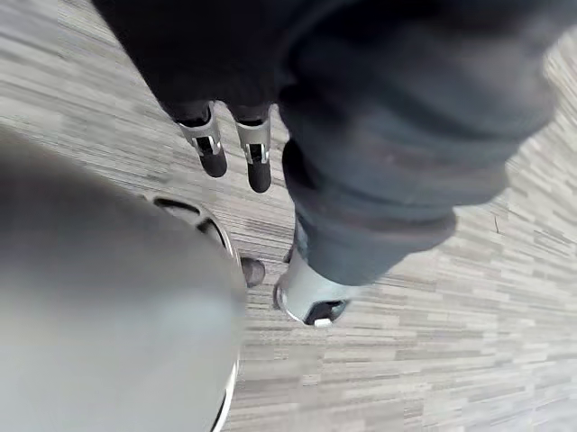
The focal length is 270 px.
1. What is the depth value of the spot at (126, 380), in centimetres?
11
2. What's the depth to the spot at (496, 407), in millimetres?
1104
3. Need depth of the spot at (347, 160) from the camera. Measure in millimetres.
67
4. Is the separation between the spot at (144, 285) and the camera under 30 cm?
yes
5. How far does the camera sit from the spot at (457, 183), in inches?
3
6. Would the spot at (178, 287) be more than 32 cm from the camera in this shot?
no
